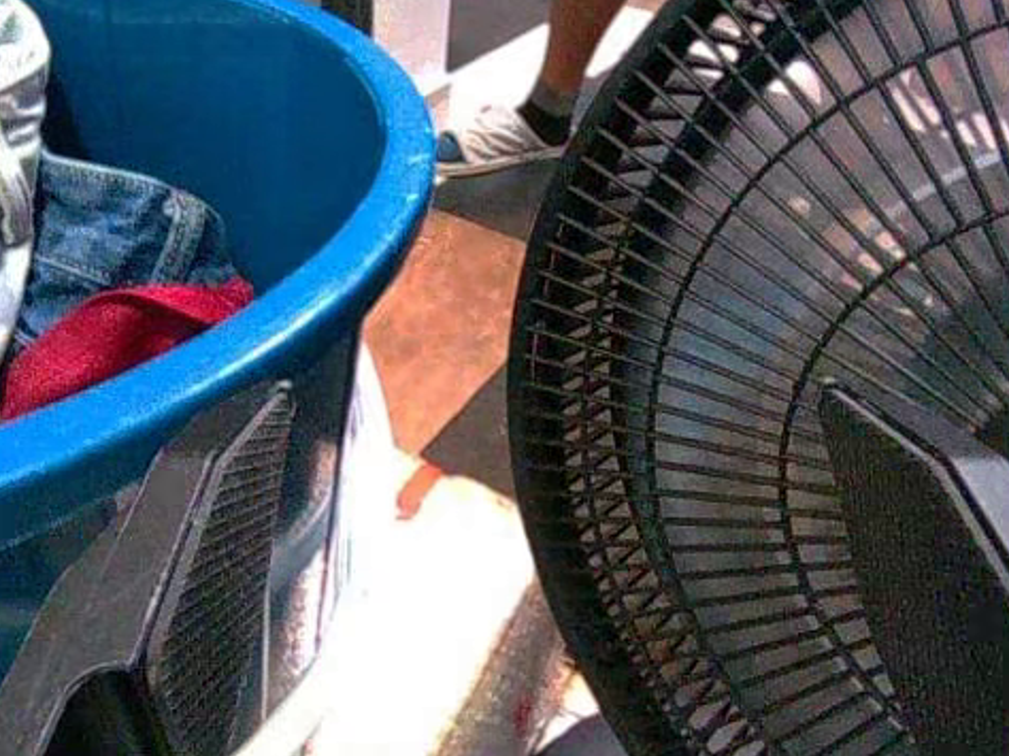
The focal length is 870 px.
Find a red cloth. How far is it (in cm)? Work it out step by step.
Pixel: (113, 331)
Edge pixels: (5, 382), (207, 287)
Size in pixels = sqrt((207 - 5)^2 + (382 - 287)^2) = 223 px
Physical size ≈ 7.8 cm
Depth = focal length * physical size / size in pixels = 870 * 7.8 / 223 = 30.4 cm
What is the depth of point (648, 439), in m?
0.268
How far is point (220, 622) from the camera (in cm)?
8.3
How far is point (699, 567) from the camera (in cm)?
26.8
